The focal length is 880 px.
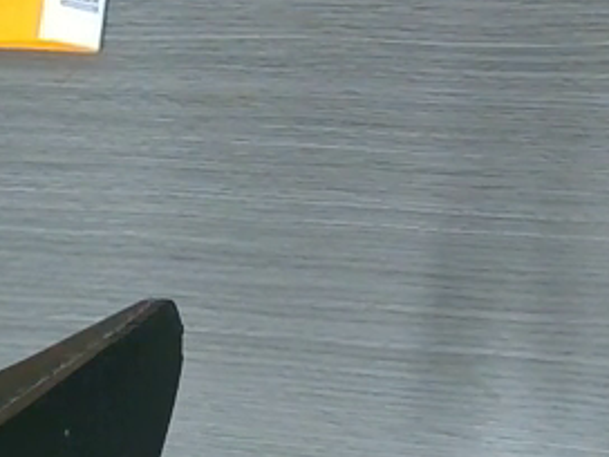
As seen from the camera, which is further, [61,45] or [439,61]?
[61,45]

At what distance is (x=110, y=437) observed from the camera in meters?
0.12

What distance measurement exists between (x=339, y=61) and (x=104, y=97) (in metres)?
0.10

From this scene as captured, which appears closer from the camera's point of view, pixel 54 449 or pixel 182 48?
pixel 54 449

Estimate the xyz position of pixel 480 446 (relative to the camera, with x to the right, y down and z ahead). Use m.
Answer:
(0.065, 0.080, 0.318)

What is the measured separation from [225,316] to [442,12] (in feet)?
0.48

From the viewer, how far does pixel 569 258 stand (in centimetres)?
31.2

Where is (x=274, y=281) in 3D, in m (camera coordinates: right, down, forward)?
(-0.011, 0.020, 0.349)

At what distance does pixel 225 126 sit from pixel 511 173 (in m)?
0.12

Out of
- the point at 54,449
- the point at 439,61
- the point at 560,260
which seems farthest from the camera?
the point at 439,61

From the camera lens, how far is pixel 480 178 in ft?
1.07

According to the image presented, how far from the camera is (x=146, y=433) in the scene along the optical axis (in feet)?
0.46

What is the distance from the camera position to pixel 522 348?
316 mm

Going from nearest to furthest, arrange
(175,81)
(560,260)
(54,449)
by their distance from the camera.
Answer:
1. (54,449)
2. (560,260)
3. (175,81)

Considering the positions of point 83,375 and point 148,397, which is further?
point 148,397

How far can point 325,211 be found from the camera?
345mm

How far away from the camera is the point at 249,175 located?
0.36m

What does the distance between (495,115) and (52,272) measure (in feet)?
0.63

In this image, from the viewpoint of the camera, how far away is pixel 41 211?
0.39 metres

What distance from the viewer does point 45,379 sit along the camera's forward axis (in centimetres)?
11.0

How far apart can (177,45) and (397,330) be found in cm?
14.8

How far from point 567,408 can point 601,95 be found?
0.381 ft

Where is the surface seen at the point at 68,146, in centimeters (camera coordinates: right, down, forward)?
(-9.6, -3.4, 38.4)
